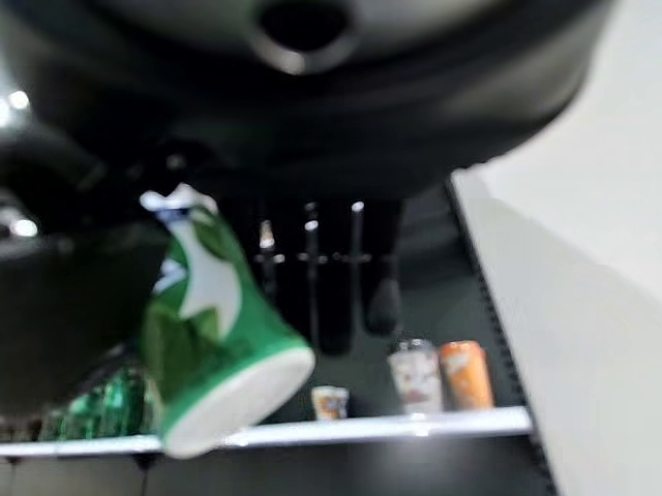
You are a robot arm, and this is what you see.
What distance is the spot at pixel (143, 210) from the camera at? Tell me briefly.
Answer:
6.8 centimeters, roughly.
Could you check which is nearer to the camera, the spot at pixel (369, 313) or the spot at pixel (147, 197)? Tell me briefly.
Answer:
The spot at pixel (147, 197) is closest.
Camera-to-spot at pixel (449, 153) range? Tell me briefly.
Answer:
Looks like 6.1 centimeters.
What's the distance from my viewpoint to the spot at pixel (153, 132)? Tell me briefly.
Answer:
The camera is 5.8 centimeters from the spot at pixel (153, 132).
